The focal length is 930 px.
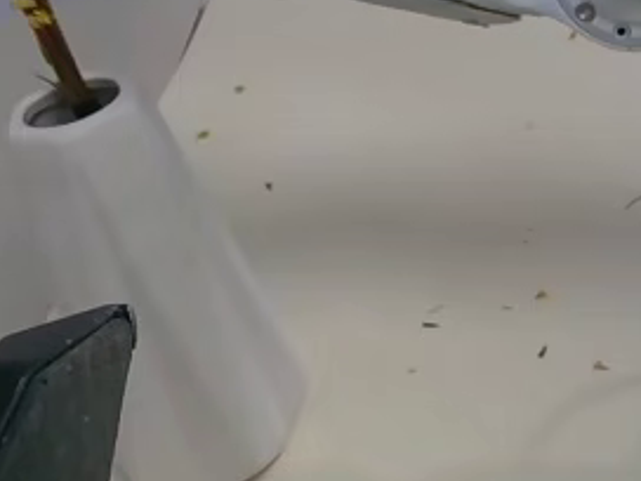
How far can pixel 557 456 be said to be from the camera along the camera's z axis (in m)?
0.32

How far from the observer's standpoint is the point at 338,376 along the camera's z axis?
36.9 cm

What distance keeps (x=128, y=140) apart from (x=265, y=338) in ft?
0.32

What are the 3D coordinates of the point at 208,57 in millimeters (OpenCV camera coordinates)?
(-75, -123, 632)

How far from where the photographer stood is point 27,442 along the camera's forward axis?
74 mm

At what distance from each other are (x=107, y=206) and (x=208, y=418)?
8.7cm

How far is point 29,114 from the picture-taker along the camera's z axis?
11.01 inches

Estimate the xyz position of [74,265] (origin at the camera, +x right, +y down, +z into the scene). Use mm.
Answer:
(-76, 8, 291)

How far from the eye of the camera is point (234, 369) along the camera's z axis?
0.33m

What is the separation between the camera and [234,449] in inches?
13.01

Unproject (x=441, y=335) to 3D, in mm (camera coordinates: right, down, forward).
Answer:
(49, 39, 375)

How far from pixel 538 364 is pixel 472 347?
2.8 cm

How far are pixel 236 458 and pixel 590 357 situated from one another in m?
0.14

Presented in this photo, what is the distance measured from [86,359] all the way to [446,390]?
274 mm

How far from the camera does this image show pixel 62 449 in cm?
8.2

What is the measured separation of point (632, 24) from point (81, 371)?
0.783 feet

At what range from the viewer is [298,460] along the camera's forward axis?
1.109ft

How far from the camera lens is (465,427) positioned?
1.096 feet
